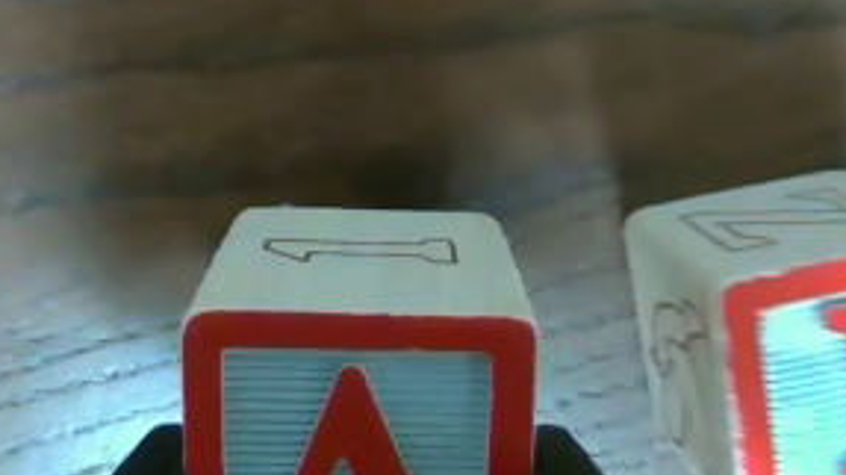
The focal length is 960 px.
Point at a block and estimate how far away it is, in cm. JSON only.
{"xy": [358, 320], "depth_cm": 7.9}
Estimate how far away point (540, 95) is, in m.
0.121
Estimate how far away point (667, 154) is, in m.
0.122
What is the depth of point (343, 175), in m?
0.122
